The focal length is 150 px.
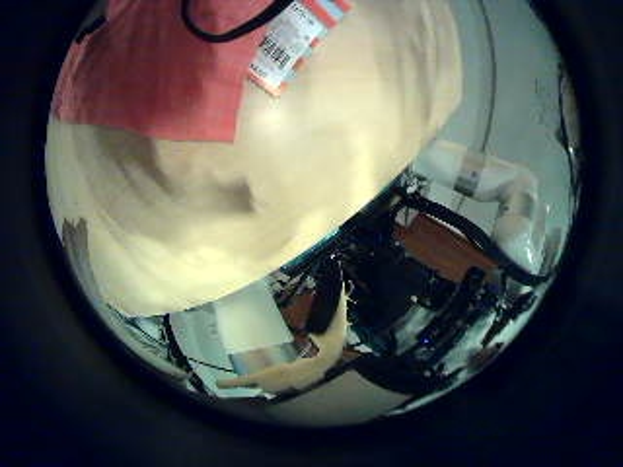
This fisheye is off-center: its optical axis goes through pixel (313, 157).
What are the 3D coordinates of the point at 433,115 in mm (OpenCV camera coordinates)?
(224, -79, 222)

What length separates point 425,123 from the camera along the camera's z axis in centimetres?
20.9

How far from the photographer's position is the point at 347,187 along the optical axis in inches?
5.91

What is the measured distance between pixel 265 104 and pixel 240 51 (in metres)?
0.037

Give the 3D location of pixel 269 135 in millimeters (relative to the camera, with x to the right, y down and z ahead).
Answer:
(-28, -14, 91)

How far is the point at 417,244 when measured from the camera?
1068 mm

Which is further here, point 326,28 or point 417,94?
point 417,94

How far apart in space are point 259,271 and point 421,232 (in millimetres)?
1601

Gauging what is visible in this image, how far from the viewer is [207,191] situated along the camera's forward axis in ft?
0.264

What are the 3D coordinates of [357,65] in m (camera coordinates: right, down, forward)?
(0.035, -0.075, 0.105)

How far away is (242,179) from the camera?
0.298ft

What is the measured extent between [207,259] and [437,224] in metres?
1.730

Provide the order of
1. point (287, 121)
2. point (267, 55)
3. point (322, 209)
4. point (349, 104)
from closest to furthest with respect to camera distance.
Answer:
point (267, 55) < point (287, 121) < point (349, 104) < point (322, 209)

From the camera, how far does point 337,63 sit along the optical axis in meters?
0.096

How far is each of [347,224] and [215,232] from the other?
240 mm

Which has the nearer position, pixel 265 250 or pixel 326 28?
pixel 326 28

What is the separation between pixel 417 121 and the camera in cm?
19.0

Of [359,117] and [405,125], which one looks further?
[405,125]

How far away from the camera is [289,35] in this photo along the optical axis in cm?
7.3

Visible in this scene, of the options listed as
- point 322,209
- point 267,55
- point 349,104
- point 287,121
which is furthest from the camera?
point 322,209

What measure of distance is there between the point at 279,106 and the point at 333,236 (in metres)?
0.263

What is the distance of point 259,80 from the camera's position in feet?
0.249
